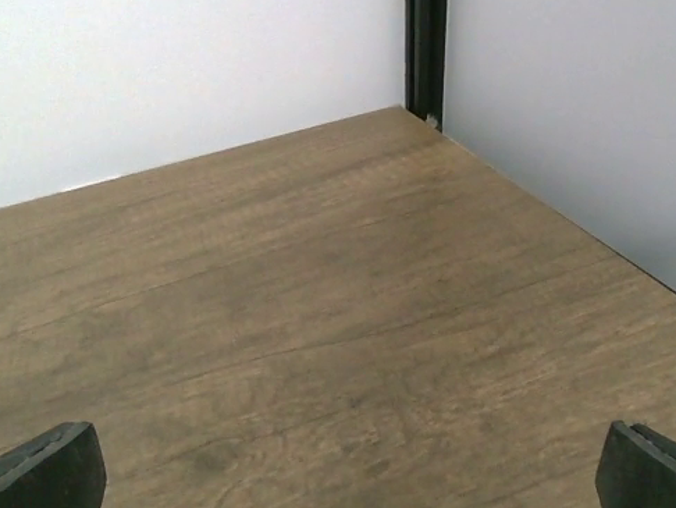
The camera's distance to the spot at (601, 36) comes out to 35.0 cm.
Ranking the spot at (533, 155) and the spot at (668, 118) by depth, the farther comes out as the spot at (533, 155).
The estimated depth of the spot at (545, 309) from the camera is 28.8 cm.
